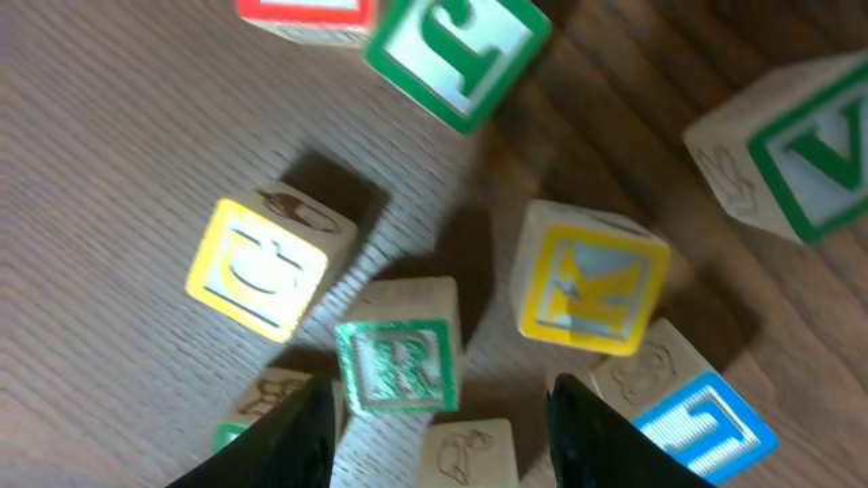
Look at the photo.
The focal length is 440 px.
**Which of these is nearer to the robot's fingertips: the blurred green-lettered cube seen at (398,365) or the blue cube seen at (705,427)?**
the blurred green-lettered cube

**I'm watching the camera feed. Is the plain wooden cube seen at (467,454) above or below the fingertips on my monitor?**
below

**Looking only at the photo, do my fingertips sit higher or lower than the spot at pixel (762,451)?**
higher

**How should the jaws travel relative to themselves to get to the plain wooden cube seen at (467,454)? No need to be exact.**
right 1 centimetre, down 5 centimetres and forward 2 centimetres

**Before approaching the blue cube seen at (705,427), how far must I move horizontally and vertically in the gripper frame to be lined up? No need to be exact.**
right 7 centimetres and down 2 centimetres

